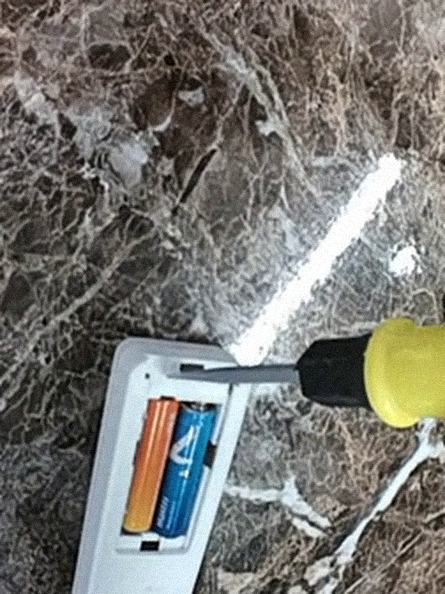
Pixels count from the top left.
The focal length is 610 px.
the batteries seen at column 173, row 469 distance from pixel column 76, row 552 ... 0.05 m
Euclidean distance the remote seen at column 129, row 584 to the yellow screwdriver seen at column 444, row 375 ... 0.13 m
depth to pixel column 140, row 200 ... 0.16 m
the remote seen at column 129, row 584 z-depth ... 0.17 m
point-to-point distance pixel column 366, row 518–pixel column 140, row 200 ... 0.14 m
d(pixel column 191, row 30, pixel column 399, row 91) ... 0.07 m
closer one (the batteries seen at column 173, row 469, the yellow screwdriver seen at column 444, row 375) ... The yellow screwdriver
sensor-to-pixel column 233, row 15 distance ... 0.16 m
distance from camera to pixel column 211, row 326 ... 0.18 m
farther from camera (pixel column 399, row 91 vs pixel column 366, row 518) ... Pixel column 366, row 518
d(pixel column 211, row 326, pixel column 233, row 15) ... 0.09 m
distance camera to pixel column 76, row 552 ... 0.19 m
